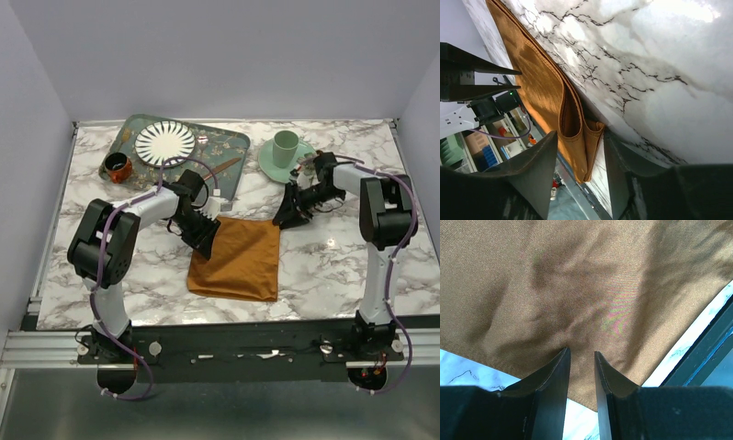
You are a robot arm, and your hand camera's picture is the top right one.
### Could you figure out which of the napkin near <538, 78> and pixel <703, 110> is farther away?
the napkin near <538, 78>

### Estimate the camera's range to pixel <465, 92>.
9.8 inches

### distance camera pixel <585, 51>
4.4 inches

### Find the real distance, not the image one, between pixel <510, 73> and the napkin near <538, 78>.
4.0 inches

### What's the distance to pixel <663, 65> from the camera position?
2.8 inches

